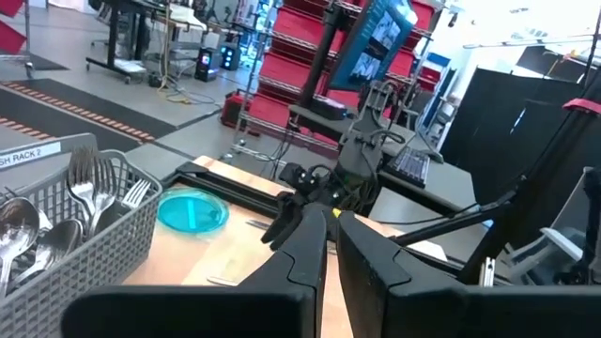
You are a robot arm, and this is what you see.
State whether the caddy at (76, 216) appears left or right of the gripper.
a) left
b) right

a

Estimate depth: the caddy at (76, 216).
a) 36 cm
b) 10 cm
c) 15 cm
d) 23 cm

a

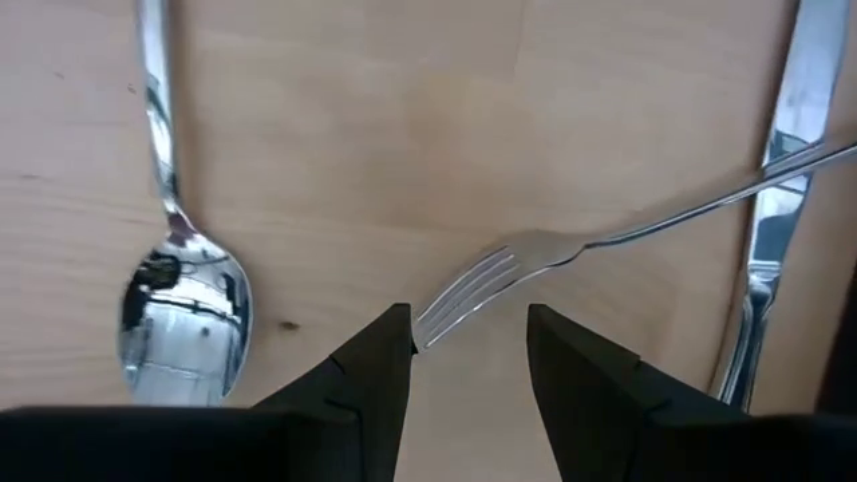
State whether the table knife at (770, 202) appears left or right of the gripper.
a) left
b) right

b

Estimate depth: the fork at (484, 281).
a) 20 cm
b) 13 cm
c) 9 cm

b

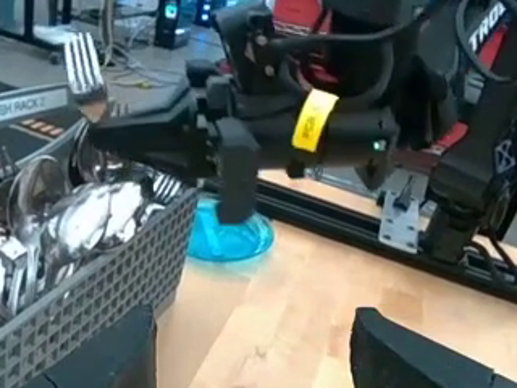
State whether the silverware at (58, 231) appears left or right of the gripper.
a) left
b) right

a

Estimate depth: the silverware at (58, 231).
a) 34 cm
b) 23 cm
c) 49 cm

a

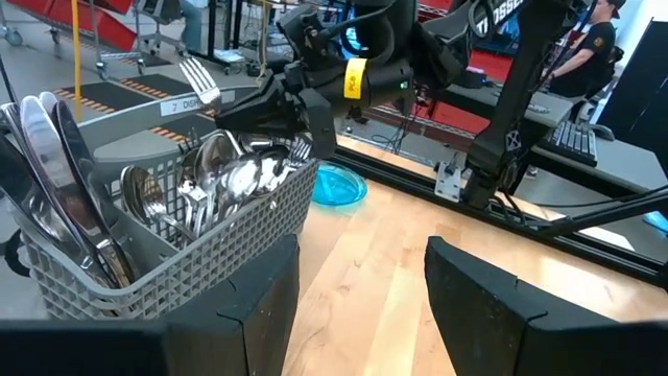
State whether the knives at (47, 183) appears left or right of the gripper.
a) left
b) right

a

Estimate depth: the knives at (47, 183).
a) 21 cm
b) 45 cm

a

